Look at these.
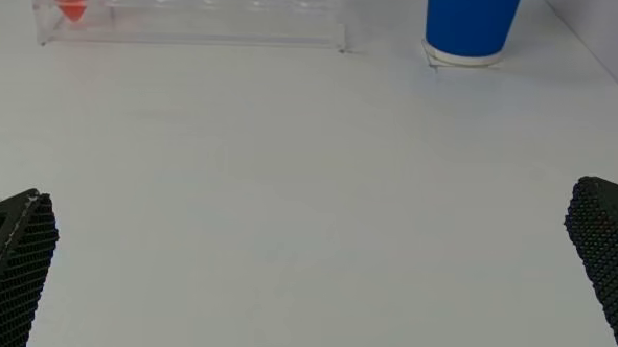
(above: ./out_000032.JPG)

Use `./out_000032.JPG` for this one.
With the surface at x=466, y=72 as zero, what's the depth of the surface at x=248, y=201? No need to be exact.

-151 millimetres

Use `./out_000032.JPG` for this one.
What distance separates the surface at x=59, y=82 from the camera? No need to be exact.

467 millimetres

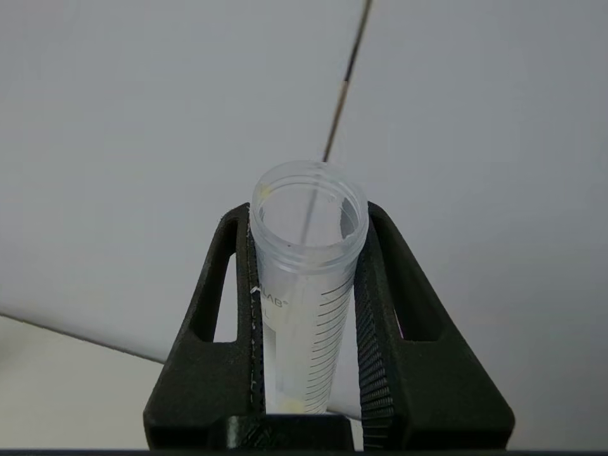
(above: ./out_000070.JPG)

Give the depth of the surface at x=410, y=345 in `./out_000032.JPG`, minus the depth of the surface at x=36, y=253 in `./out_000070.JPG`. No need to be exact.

-174 millimetres

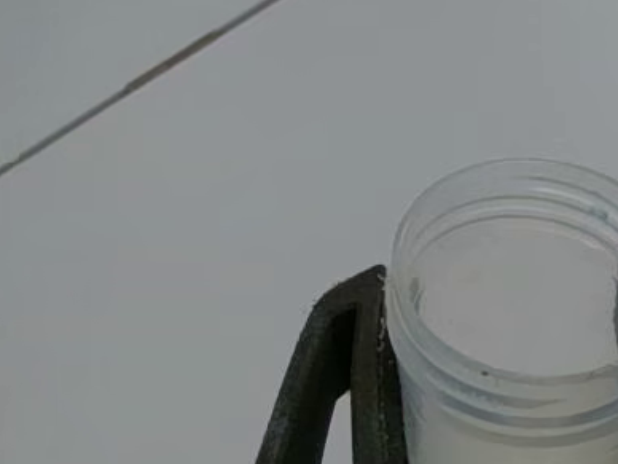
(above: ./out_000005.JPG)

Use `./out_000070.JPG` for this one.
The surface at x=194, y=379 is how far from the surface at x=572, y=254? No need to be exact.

382 millimetres

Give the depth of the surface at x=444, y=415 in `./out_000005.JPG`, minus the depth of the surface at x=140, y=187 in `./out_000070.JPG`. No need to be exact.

-290 millimetres

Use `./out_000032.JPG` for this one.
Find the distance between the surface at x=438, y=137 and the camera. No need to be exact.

435 millimetres

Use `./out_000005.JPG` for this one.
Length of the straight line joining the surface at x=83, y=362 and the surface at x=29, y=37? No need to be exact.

156 millimetres

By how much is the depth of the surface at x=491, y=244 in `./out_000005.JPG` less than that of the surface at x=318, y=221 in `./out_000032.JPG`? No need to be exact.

236 millimetres

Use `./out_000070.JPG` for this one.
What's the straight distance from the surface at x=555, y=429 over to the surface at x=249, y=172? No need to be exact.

465 millimetres

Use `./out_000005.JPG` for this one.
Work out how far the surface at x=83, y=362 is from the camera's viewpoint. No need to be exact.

439 millimetres

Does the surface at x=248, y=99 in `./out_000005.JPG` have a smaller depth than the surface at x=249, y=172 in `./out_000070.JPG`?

no

